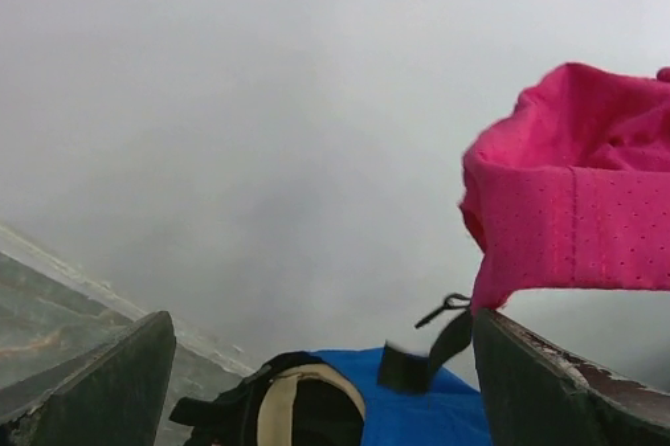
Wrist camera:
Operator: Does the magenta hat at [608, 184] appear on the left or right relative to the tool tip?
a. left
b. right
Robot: b
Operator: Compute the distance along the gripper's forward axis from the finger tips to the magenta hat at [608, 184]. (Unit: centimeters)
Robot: 1.4 centimeters
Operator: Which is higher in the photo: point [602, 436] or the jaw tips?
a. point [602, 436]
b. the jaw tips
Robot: b
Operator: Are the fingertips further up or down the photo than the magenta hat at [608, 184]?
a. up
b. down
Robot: b
